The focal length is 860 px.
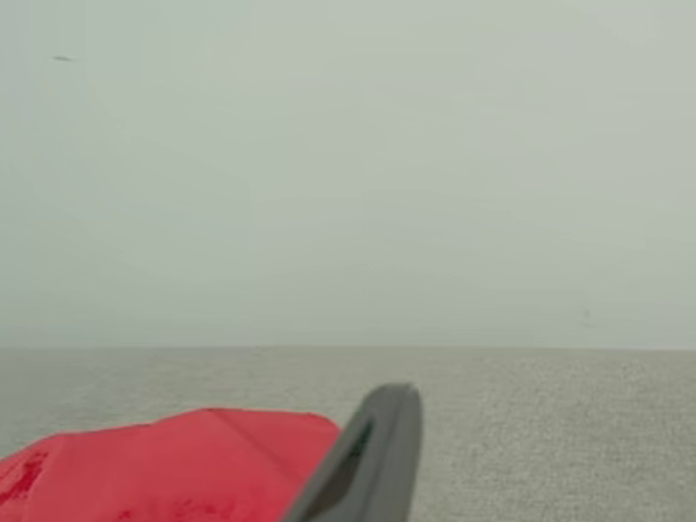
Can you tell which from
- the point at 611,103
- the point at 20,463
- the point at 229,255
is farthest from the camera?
the point at 229,255

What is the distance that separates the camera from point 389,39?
2.030 ft

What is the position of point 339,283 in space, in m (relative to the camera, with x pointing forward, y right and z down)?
(0.713, -0.006, 0.018)

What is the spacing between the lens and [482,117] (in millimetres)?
613

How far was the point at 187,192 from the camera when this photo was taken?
0.734 m

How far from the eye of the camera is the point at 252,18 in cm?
65.4

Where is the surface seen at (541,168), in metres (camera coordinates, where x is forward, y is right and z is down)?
(0.609, 0.136, -0.068)

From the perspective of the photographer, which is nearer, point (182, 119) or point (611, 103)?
point (611, 103)

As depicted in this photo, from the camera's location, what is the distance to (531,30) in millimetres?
577

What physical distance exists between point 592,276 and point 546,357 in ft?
0.548

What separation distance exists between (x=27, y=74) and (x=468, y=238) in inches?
14.16

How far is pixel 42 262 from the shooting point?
2.695 ft

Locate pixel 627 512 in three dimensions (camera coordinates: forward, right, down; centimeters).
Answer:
(32.2, 10.9, 10.0)

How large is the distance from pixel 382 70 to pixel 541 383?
281 mm

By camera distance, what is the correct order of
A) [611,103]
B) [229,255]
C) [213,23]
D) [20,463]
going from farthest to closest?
1. [229,255]
2. [213,23]
3. [611,103]
4. [20,463]

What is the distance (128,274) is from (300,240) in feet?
0.548

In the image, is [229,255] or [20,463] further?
[229,255]

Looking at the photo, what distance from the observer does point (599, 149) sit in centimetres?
58.7

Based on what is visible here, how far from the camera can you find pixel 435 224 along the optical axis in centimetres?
65.8

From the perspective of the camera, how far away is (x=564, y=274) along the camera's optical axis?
0.633m

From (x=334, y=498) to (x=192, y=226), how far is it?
0.665 meters

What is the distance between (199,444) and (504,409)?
0.472 feet
